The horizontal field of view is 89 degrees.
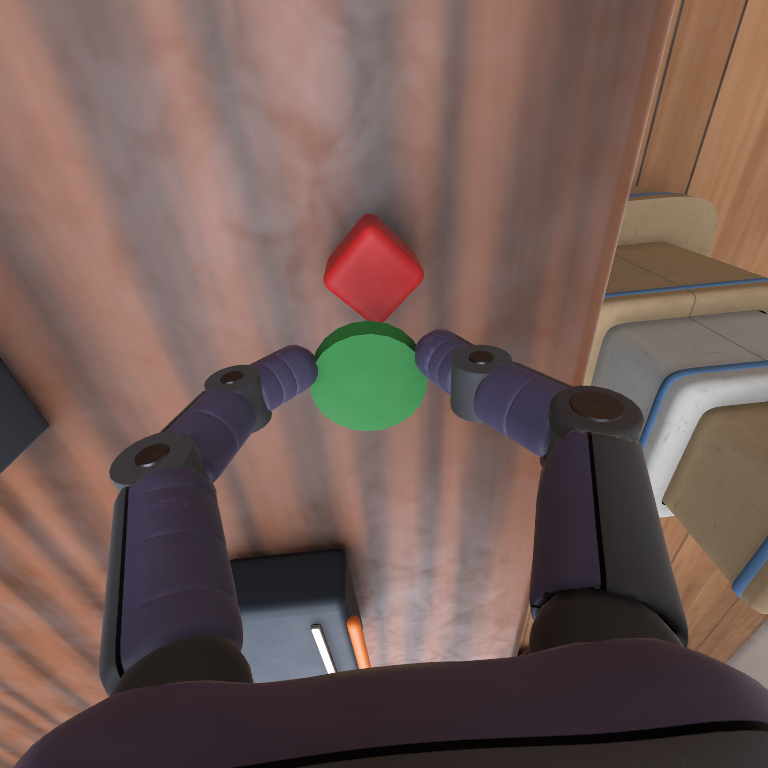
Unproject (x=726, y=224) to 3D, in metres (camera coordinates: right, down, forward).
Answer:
(0.892, -0.416, 1.006)

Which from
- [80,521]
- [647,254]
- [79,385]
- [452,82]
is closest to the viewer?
[452,82]

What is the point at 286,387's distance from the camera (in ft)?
0.40

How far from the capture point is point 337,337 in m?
0.13

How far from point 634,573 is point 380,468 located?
0.22m

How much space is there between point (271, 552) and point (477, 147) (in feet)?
1.03

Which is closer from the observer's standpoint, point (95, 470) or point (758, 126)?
point (95, 470)

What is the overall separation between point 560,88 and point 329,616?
33.5 centimetres

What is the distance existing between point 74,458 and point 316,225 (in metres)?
0.22

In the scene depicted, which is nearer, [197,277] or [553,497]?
[553,497]

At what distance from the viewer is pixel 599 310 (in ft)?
0.72

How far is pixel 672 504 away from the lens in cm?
55.2

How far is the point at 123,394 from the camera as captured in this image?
0.743 feet

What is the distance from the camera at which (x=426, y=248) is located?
0.19 m

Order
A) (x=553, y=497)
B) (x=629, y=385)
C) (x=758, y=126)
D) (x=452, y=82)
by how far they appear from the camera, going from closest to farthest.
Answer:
1. (x=553, y=497)
2. (x=452, y=82)
3. (x=629, y=385)
4. (x=758, y=126)

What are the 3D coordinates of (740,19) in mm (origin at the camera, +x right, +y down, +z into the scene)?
(722, -738, 782)

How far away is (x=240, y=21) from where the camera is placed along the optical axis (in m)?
0.14

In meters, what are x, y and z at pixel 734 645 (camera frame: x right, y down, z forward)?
(2.247, 1.677, 2.477)

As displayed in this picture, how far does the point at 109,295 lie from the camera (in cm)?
19.4

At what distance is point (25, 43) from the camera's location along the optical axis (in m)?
0.14

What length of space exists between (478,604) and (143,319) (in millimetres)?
381

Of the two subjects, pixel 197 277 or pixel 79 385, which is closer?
pixel 197 277

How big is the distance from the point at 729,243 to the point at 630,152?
1.22 metres
